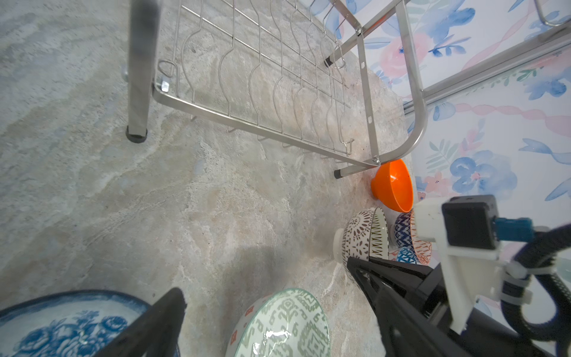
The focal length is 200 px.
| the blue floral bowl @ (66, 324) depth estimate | 131 mm |
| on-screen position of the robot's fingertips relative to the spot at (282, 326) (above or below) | above |
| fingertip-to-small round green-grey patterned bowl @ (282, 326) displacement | right by 1 mm, down by 119 mm and forward by 53 mm |
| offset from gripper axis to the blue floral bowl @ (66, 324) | left by 141 mm and down by 49 mm |
